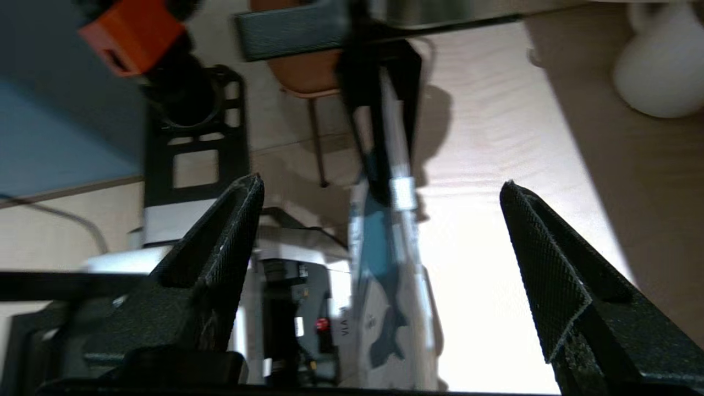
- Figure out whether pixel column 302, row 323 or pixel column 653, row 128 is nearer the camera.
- Pixel column 653, row 128
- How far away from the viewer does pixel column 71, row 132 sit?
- 101.8 cm
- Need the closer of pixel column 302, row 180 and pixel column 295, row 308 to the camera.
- Pixel column 295, row 308
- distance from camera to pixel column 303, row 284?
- 88.4 cm
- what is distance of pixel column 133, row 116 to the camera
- 109.3 cm
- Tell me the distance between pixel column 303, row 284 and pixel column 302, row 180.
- 47.5 cm
